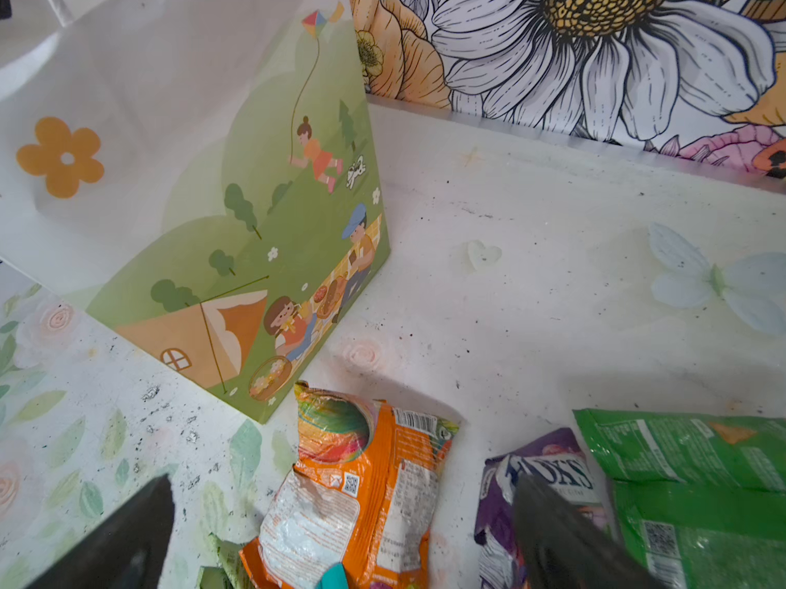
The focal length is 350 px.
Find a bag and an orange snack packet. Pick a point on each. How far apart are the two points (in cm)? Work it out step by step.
Bag: at (134, 135), depth ≈ 13.6 cm
Orange snack packet: at (354, 499), depth ≈ 22.4 cm
Gap across the image ≈ 20.2 cm
Depth gap = 22.4 − 13.6 = 8.8 cm
Straight-line distance = √(gap across the image² + depth gap²) = √(20.2² + 8.8²) = 22.0 cm
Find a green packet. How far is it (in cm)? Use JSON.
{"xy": [679, 443], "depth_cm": 20.2}
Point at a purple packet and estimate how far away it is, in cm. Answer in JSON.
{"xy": [551, 456], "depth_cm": 23.5}
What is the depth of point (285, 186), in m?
0.210
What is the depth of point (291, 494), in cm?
23.2
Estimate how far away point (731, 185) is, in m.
0.335
